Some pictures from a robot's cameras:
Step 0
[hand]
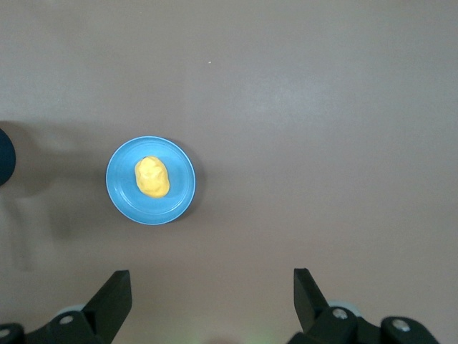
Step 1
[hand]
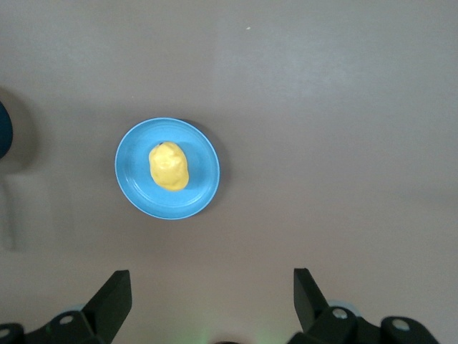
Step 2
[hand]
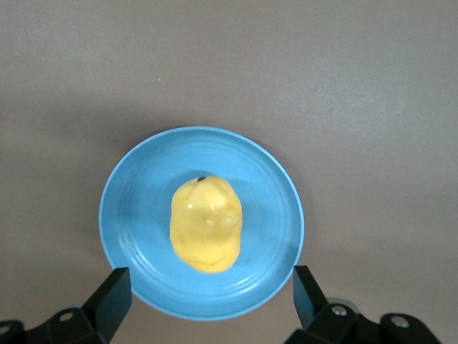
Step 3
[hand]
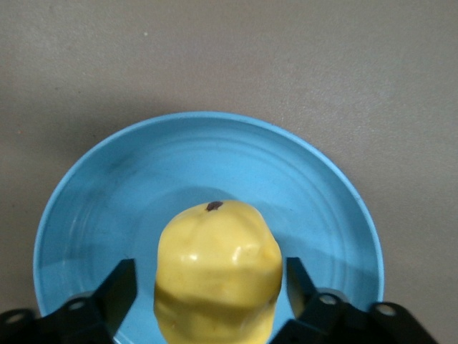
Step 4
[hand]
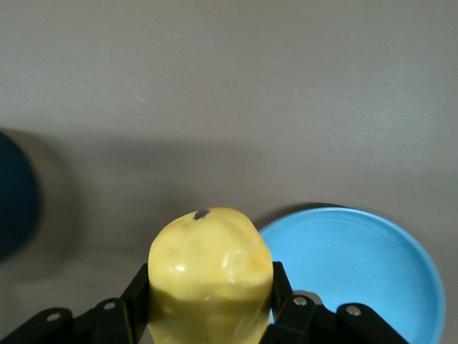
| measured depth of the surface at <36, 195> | 0.292 m. |
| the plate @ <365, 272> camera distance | 0.262 m. |
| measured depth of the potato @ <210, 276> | 0.121 m. |
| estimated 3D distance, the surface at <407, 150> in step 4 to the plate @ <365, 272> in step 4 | 0.121 m. |
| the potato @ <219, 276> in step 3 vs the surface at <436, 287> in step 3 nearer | The potato @ <219, 276> in step 3. |
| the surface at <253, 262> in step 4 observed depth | 0.127 m. |
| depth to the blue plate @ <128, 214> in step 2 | 0.278 m. |
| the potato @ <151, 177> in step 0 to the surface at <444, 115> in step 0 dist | 0.643 m. |
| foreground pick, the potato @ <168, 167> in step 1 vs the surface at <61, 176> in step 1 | The potato @ <168, 167> in step 1. |
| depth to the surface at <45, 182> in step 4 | 0.296 m. |
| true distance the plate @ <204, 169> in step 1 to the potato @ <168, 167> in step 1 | 0.071 m. |
